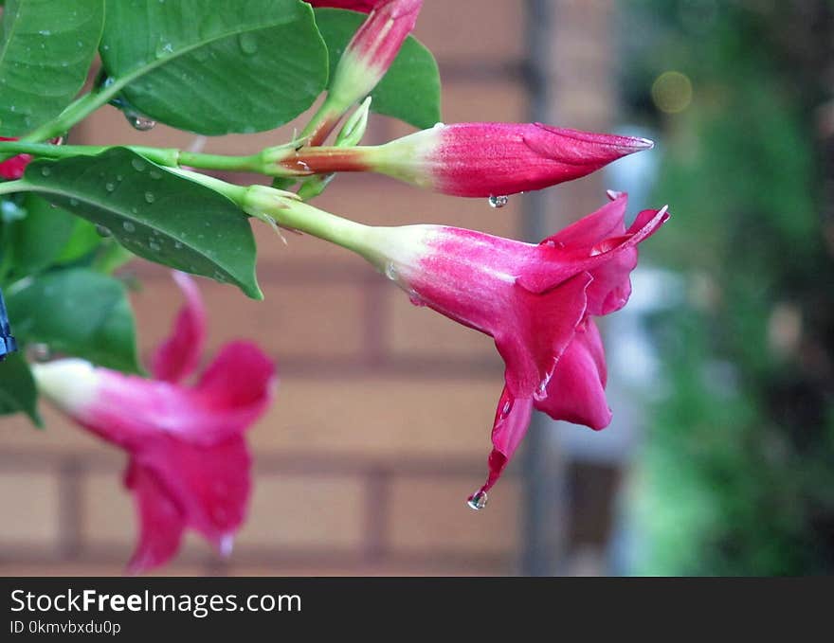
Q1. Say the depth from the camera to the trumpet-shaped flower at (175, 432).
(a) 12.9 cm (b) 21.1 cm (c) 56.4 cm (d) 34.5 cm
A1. d

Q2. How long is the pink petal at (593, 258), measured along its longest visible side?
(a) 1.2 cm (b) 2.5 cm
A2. b

